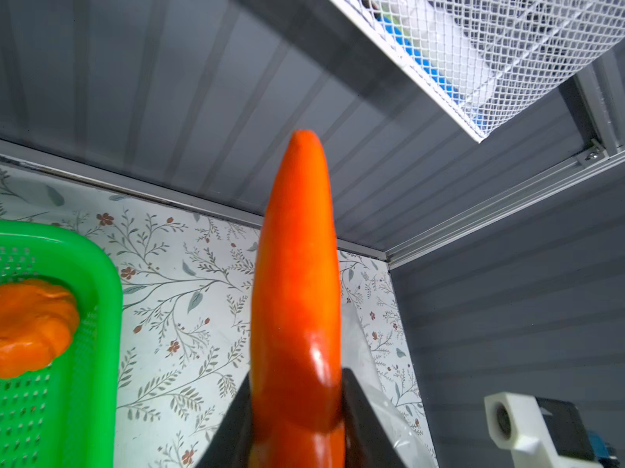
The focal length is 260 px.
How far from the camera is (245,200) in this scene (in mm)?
485

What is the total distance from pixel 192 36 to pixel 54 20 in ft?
0.396

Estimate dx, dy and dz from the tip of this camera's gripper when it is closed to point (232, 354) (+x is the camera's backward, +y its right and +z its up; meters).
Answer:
(-0.271, -0.108, -0.108)

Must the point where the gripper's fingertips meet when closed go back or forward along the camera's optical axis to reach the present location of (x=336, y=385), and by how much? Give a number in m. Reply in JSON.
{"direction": "back", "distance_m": 0.027}

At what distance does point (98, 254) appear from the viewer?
0.234 meters

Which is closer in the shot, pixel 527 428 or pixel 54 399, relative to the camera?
pixel 527 428

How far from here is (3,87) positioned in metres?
0.266

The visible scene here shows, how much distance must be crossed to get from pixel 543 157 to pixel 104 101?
2.230ft

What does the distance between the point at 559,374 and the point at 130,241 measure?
2.324ft

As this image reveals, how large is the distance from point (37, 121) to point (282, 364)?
43.9 centimetres

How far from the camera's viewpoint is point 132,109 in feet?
1.008

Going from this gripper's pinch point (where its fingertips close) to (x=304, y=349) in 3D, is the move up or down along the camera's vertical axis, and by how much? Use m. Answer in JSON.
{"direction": "up", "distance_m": 0.025}

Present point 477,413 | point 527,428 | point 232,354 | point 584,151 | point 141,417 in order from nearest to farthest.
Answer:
point 527,428 < point 141,417 < point 232,354 < point 584,151 < point 477,413

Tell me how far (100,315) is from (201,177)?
25.4cm

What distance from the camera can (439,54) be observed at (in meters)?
0.195

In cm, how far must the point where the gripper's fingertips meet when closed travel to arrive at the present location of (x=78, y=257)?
24.8

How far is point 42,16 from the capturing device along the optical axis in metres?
0.224

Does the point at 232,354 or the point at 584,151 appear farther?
the point at 584,151

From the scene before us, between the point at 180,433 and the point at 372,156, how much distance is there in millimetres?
435

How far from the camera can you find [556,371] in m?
0.474

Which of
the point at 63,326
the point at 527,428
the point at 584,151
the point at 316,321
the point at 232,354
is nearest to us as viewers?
the point at 316,321

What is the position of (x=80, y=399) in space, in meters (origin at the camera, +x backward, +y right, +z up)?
(-0.213, -0.199, -0.132)

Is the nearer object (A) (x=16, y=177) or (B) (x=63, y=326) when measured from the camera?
(B) (x=63, y=326)

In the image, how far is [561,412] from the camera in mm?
185

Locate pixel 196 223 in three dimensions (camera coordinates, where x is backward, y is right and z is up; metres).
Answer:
(-0.412, -0.187, 0.015)

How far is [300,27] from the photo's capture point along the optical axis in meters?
0.263

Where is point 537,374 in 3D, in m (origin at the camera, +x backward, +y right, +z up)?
(-0.490, 0.397, -0.233)
